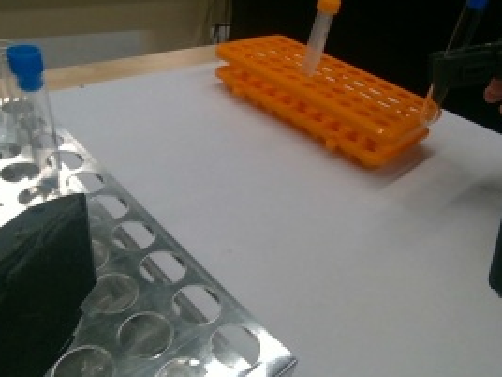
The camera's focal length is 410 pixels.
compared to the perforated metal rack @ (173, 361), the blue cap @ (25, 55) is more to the left in this shot.
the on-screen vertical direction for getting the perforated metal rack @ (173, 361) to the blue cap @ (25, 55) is up
